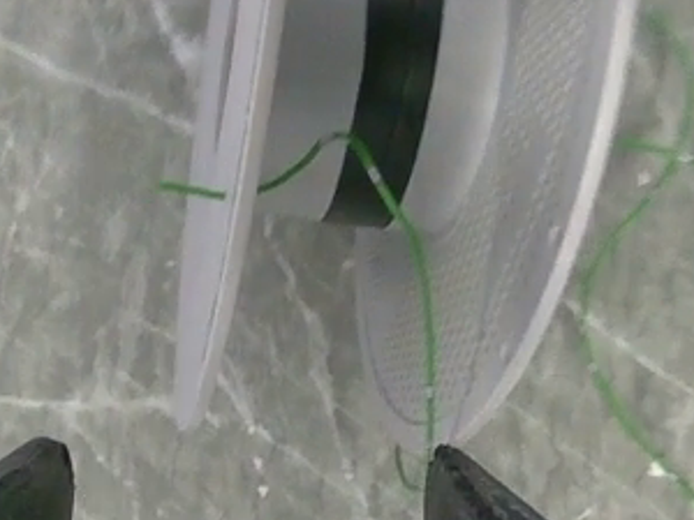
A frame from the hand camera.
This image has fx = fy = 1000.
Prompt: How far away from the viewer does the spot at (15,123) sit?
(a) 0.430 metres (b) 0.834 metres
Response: a

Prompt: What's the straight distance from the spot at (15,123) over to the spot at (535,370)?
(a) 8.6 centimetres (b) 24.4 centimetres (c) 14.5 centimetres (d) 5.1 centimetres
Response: b

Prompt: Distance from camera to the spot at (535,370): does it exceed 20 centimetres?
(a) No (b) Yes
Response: b

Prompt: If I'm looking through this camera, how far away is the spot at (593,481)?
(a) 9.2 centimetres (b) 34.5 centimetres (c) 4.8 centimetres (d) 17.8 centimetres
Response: b

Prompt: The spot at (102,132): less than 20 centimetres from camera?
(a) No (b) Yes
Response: a

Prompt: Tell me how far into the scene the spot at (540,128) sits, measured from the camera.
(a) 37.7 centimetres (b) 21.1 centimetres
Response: b

